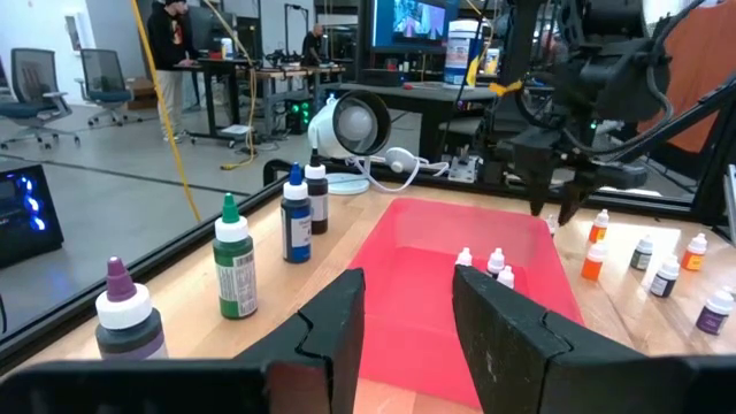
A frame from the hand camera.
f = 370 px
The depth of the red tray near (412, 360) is 0.260 m.
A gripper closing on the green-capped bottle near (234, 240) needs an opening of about 0.032 m.
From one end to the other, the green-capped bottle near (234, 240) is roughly 0.118 m.
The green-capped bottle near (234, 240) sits 0.319 m from the camera.
